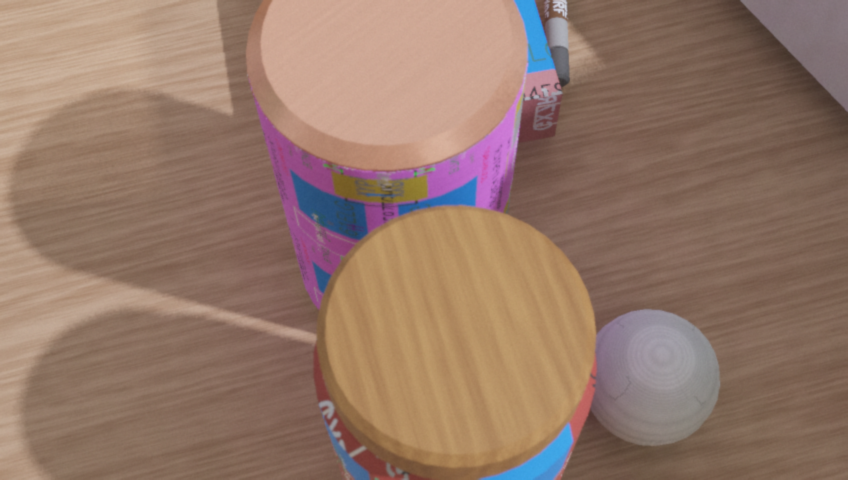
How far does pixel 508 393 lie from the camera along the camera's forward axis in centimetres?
21.4

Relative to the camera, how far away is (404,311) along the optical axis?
0.221 meters

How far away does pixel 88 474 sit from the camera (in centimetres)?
33.5

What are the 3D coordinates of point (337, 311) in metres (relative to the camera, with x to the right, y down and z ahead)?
(-0.017, 0.014, 0.221)

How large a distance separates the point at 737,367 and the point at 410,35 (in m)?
0.163

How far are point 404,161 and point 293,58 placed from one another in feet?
0.119

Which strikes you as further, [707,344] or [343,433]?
[707,344]

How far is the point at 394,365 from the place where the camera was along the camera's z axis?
21.6 centimetres

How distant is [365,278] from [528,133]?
167 mm

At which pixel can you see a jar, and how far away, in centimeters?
(454, 351), 21.8 centimeters

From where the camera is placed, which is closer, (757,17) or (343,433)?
(343,433)

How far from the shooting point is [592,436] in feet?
1.112

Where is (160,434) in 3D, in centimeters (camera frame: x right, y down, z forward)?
(-8.1, 6.0, 34.0)

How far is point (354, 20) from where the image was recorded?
25.8cm

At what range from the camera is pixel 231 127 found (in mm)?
388

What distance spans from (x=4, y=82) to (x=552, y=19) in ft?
0.650

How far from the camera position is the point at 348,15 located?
25.8 cm

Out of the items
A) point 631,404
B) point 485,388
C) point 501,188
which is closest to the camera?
point 485,388
